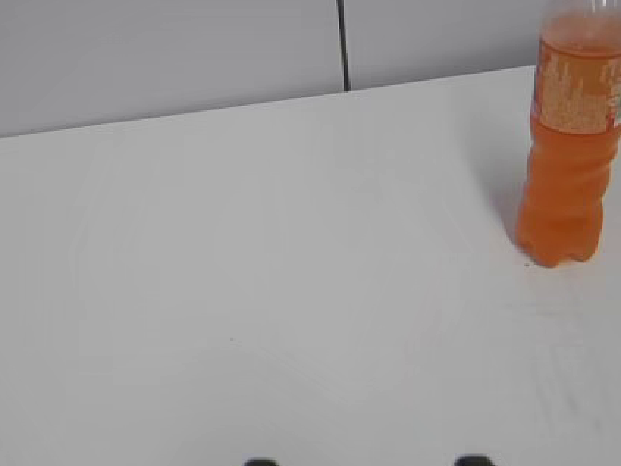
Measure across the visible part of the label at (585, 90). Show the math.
Actual size ≈ 5.0 cm
Edges: (583, 134), (587, 56)
Apparent size = √((587 − 583)² + (134 − 56)²) = 78 px
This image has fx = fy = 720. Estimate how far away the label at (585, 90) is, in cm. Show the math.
Distance = focal length × actual size / apparent size = 720 × 5.0 / 78 = 46.2 cm
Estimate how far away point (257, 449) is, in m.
0.457
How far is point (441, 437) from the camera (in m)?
0.454
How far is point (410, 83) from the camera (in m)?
0.756
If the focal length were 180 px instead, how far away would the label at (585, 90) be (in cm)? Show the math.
Distance = focal length × actual size / apparent size = 180 × 5.0 / 78 = 11.5 cm
